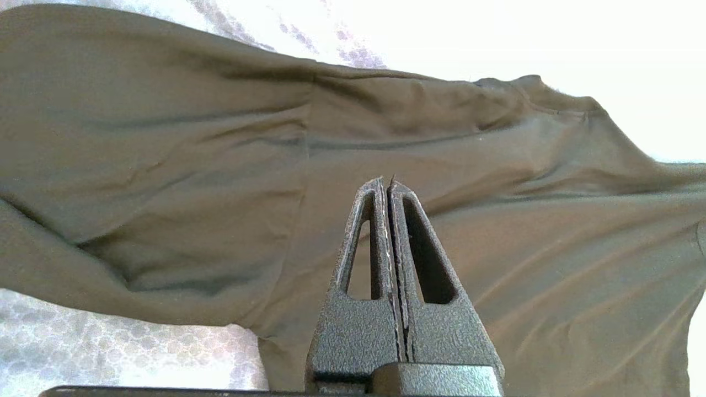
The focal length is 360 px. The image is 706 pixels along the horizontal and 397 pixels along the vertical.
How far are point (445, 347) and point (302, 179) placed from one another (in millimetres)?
159

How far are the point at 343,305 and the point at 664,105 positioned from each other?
1.593ft

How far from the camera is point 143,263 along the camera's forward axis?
0.189 meters

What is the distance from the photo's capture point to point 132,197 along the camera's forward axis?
18.8 cm

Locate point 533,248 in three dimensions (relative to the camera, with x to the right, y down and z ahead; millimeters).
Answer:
(159, 42, 317)

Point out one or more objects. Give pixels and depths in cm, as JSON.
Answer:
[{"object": "garment", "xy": [193, 165], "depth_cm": 20.1}]

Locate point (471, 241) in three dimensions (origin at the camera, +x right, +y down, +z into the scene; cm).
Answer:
(9.4, 3.3, 28.7)

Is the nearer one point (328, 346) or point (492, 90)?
point (328, 346)

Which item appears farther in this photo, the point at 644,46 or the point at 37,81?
the point at 644,46

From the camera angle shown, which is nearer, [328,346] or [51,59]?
[328,346]

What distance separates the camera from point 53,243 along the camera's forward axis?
169 millimetres

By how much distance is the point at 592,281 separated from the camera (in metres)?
0.342

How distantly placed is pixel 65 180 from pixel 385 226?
17.6cm

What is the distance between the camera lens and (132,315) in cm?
17.5

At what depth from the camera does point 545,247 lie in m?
0.321

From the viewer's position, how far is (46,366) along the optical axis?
174mm

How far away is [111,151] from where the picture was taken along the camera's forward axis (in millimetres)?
188

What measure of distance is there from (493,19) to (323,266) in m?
0.257
